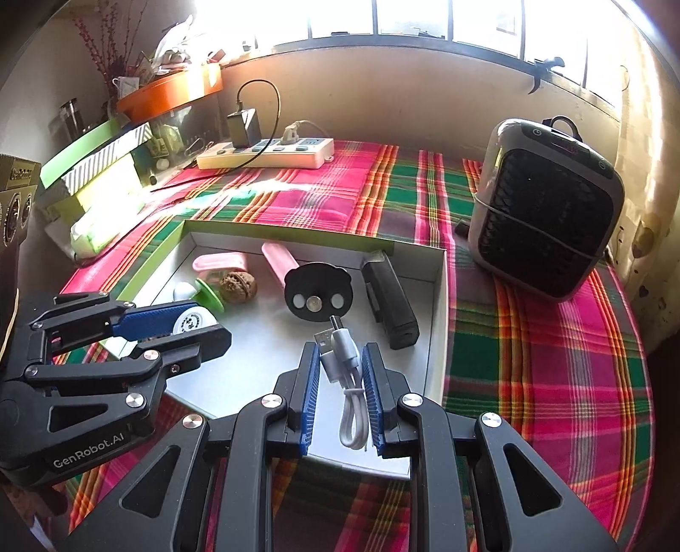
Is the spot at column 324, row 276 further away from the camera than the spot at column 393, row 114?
No.

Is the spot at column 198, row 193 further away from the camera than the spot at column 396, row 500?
Yes.

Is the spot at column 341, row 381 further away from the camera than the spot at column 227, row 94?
No.

